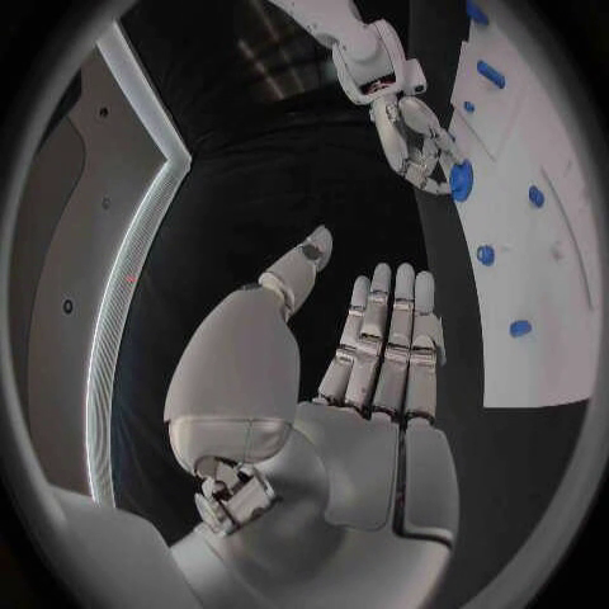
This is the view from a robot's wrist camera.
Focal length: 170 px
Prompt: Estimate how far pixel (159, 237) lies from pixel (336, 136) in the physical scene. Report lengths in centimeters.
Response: 138 centimeters.

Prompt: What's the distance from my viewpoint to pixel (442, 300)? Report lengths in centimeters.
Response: 30 centimeters.

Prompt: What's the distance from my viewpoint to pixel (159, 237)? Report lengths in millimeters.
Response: 960 millimeters.

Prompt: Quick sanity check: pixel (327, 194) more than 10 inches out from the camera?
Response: Yes.

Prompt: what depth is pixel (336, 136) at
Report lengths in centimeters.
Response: 91 centimeters.

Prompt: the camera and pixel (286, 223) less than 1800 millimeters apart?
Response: Yes.

